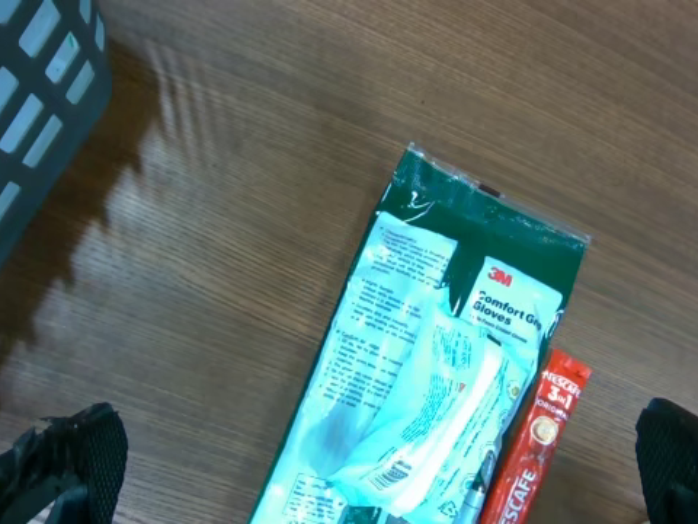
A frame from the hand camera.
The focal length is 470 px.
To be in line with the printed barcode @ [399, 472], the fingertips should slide 0.4 centimeters right.
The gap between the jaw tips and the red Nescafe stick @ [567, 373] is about 24.2 centimeters.
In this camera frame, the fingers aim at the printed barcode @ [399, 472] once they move down.
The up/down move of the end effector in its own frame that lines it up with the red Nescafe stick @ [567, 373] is 12.6 centimeters down.
